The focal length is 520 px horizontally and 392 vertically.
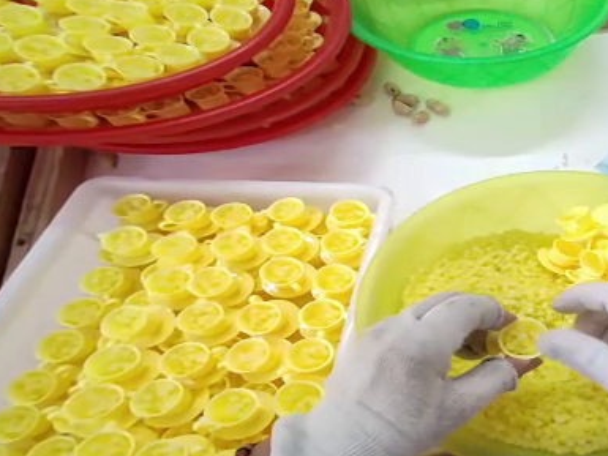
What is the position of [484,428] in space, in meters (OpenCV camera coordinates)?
(0.104, 0.169, 0.308)

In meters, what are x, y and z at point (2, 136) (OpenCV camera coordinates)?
(-0.212, -0.093, 0.547)

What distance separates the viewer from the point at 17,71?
0.494m

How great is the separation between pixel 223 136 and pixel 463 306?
0.360m

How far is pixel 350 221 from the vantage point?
18.07 inches

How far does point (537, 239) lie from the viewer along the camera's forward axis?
0.413 meters

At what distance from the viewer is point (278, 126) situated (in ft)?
1.874

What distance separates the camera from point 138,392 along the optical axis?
1.344 feet

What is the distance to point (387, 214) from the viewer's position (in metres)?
0.439

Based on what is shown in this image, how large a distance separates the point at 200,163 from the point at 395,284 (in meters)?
0.303

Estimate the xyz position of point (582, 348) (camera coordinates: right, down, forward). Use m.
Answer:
(0.132, 0.083, 0.233)

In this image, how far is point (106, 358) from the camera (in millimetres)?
431

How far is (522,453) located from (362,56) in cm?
49.7

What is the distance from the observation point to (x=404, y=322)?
0.861 ft

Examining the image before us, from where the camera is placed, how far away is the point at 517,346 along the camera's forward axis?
0.278m
